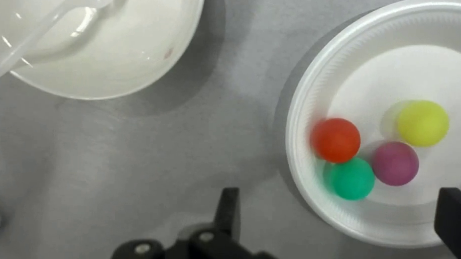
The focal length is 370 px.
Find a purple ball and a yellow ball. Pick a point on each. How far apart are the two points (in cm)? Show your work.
Purple ball: pixel (396, 163), depth ~ 30.8 cm
Yellow ball: pixel (423, 123), depth ~ 30.0 cm
Offset across the image ~ 3.8 cm
Depth offset = 30.8 - 30.0 = 0.8 cm
Straight-line distance = sqrt(offset across the image**2 + depth offset**2) = sqrt(3.8**2 + 0.8**2) = 3.9 cm
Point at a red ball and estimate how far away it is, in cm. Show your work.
Location: (335, 140)
Edges: (309, 140), (360, 140)
Size in pixels = 360 - 309 = 51 px
True size ~ 4.3 cm
Depth = focal length * true size / size in pixels = 370 * 4.3 / 51 = 31.2 cm
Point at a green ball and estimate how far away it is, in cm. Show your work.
Location: (353, 178)
Edges: (325, 186), (374, 174)
Size in pixels = sqrt((374 - 325)**2 + (186 - 174)**2) = 50 px
True size ~ 4.6 cm
Depth = focal length * true size / size in pixels = 370 * 4.6 / 50 = 34.0 cm
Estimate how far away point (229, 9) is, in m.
0.30
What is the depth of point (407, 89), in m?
0.32
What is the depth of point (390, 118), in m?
0.33
